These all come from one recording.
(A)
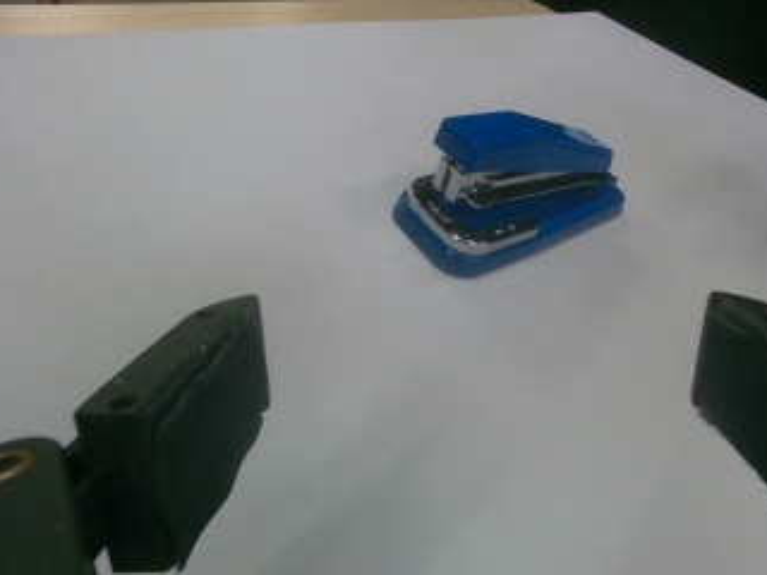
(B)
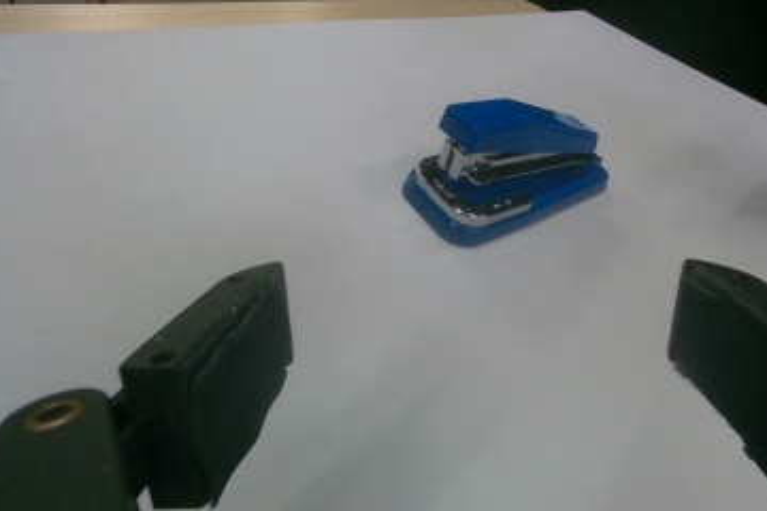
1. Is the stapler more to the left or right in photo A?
right
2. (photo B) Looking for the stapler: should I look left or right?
right
